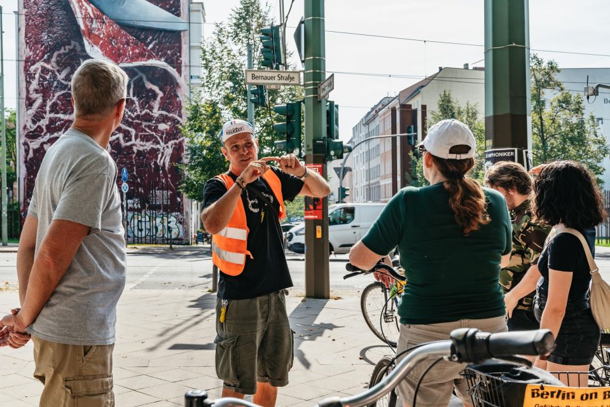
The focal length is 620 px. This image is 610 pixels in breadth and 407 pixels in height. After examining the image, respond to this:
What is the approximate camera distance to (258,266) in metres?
3.53

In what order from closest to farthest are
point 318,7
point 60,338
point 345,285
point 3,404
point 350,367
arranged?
1. point 60,338
2. point 3,404
3. point 350,367
4. point 318,7
5. point 345,285

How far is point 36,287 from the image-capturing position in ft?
7.51

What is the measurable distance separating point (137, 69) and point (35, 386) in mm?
34977

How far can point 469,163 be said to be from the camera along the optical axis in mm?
2715

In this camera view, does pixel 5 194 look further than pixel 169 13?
No

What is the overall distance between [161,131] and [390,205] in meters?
36.6

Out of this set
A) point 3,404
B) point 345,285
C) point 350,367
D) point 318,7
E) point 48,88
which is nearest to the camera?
point 3,404

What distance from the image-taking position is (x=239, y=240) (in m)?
3.50

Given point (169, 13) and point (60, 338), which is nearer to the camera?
point (60, 338)

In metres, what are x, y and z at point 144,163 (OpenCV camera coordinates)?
(-9.69, -2.44, 37.44)

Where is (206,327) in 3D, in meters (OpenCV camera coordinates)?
(-1.28, 1.62, 8.07)

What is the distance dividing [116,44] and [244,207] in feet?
124

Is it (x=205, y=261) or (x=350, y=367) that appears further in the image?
(x=205, y=261)

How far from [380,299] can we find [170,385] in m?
2.90

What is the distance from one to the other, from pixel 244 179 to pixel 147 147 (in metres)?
35.6

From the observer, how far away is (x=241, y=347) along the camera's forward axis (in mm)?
3473

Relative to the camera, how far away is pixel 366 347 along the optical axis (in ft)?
22.5

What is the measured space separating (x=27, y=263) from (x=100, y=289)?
0.38m

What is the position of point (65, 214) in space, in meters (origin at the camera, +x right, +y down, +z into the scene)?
(-0.87, 0.04, 2.26)

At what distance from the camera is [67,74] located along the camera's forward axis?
1480 inches

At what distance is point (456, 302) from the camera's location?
8.45 feet

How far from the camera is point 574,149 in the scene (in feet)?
105
